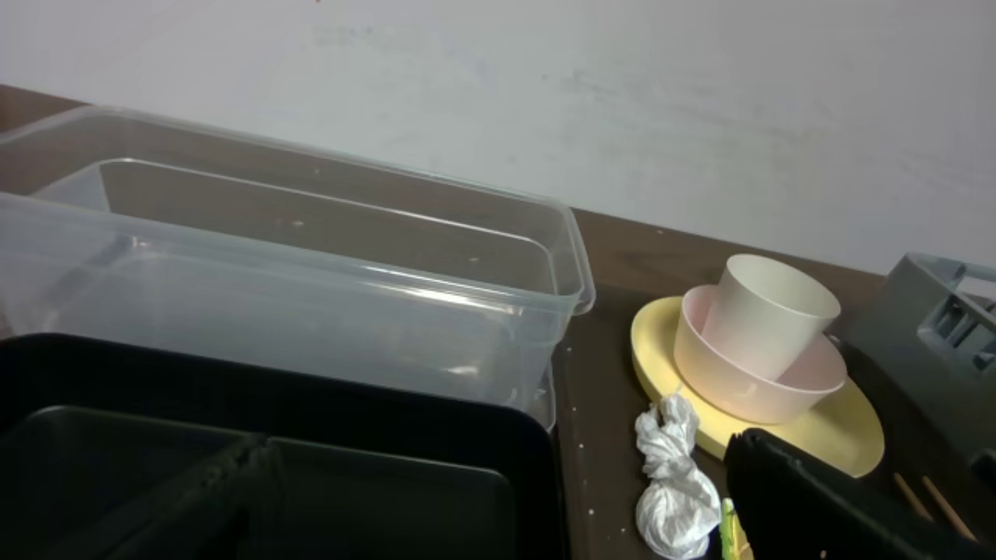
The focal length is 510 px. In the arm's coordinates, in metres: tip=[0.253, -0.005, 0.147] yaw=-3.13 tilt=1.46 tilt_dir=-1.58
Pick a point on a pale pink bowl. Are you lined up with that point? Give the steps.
Pale pink bowl: pixel (766, 402)
Spot straight below the gripper: below the picture
Error right in the picture ≈ 0.212 m
Error up in the picture ≈ 0.179 m
Picture right, in the arm's axes = (cos(yaw), sin(yaw)) = (cos(-3.13), sin(-3.13)) = (-1.000, -0.012)
Picture up, in the arm's axes = (-sin(yaw), cos(yaw)) = (0.012, -1.000)
Move = error right × picture right + error up × picture up = 0.212 × (-1.000, -0.012) + 0.179 × (0.012, -1.000) = (-0.210, -0.182) m
Target = tip + move = (0.253, -0.005) + (-0.210, -0.182) = (0.043, -0.187) m
Distance to move = √((-0.210)² + (-0.182)²) = 0.278 m
Lined up (within 0.02 m)? 0.278 ≥ 0.02, so no
